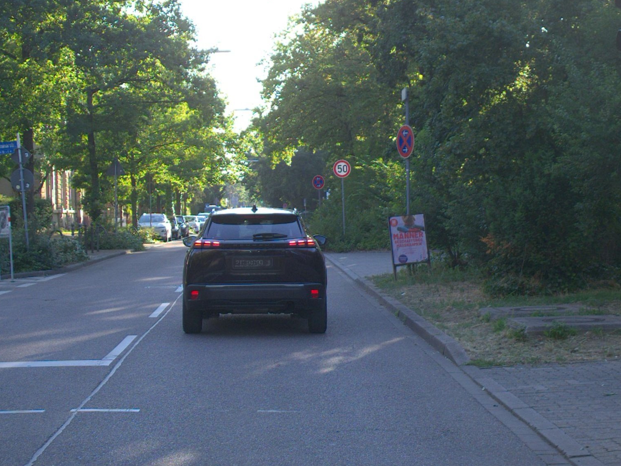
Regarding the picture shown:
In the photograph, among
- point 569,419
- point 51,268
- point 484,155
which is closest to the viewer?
point 569,419

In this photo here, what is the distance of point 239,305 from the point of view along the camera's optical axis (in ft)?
53.3

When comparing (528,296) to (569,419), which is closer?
(569,419)

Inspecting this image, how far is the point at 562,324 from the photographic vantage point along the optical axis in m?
15.5

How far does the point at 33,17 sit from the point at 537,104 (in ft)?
68.9

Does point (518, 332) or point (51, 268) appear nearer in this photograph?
point (518, 332)

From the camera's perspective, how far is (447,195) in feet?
85.6

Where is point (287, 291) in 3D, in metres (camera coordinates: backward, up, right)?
(-16.25, -0.68, -0.27)

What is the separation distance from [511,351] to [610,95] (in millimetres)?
4574

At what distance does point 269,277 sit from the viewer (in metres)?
16.3

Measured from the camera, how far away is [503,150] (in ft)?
67.1

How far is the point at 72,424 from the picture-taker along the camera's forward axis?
10.2 m

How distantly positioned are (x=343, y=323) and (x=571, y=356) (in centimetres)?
540

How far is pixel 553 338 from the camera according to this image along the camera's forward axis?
1483cm

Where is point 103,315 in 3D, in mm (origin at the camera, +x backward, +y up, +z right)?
(-20949, -1220, -3094)

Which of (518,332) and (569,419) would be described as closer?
(569,419)

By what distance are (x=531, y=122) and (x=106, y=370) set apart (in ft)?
30.7

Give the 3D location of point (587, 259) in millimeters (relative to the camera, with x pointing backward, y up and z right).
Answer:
(-19606, -363, 3851)

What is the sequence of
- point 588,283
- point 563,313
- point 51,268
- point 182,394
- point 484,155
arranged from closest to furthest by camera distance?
1. point 182,394
2. point 563,313
3. point 588,283
4. point 484,155
5. point 51,268

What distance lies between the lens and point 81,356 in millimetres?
14797

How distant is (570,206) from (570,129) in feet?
7.21

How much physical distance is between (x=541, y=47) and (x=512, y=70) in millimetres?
1373

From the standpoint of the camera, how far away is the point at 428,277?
25.3 m
